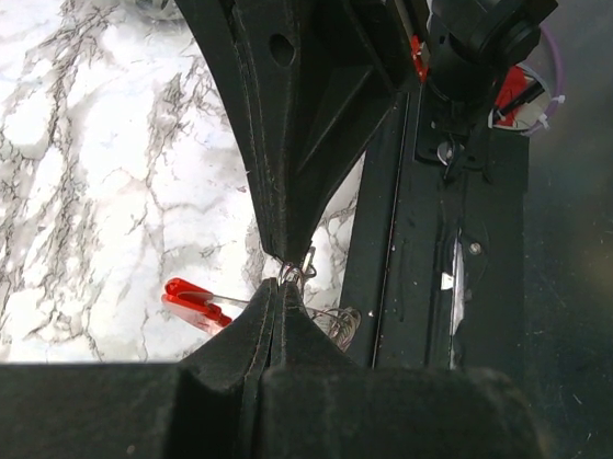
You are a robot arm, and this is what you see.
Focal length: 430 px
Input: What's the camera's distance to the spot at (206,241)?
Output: The range from the camera to the spot at (206,241) is 38.4cm.
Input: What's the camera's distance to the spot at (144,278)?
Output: From where the picture was taken, the spot at (144,278) is about 36.8cm away.
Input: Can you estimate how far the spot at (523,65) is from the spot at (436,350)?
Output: The Euclidean distance from the spot at (436,350) to the spot at (523,65) measures 33.5cm.
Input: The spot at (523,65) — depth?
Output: The range from the camera to the spot at (523,65) is 48.0cm.
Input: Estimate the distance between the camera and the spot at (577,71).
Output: In camera coordinates, the spot at (577,71) has a depth of 48.4cm.
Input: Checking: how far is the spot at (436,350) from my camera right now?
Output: From where the picture was taken, the spot at (436,350) is about 36.1cm away.
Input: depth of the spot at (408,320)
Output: Looking through the camera, the spot at (408,320) is about 37.1cm away.
